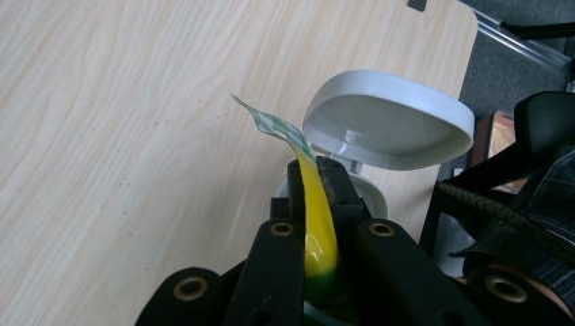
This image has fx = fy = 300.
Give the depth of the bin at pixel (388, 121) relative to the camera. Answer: It's about 14.8 cm away.
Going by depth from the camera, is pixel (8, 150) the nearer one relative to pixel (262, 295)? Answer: no
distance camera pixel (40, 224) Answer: Pixel (40, 224) sits about 24.4 cm away.
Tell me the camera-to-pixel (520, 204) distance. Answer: It's 24.2 cm away.
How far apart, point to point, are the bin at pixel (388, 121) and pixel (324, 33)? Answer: Around 21.0 cm, point to point.
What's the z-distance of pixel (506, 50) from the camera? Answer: The depth is 117.5 cm.
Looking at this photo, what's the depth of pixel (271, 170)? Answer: It's 28.5 cm away.
